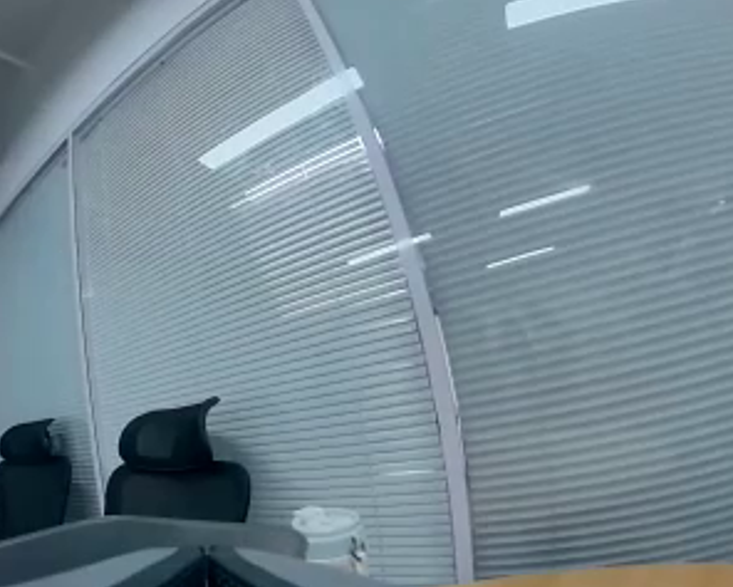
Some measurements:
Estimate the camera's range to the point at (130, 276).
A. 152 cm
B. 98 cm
B
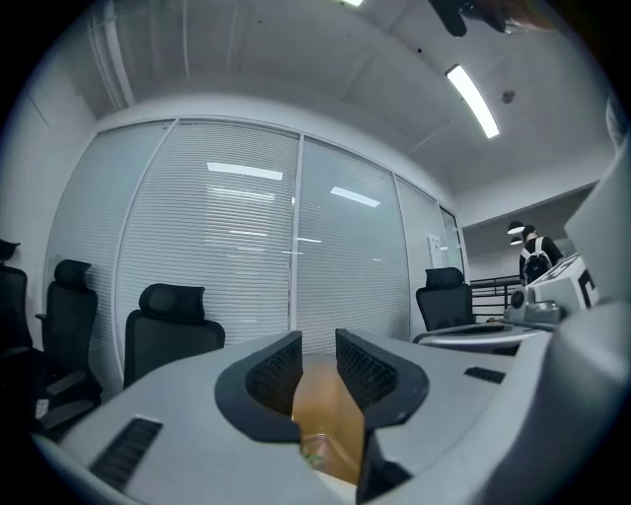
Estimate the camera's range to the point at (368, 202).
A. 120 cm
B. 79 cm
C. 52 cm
A
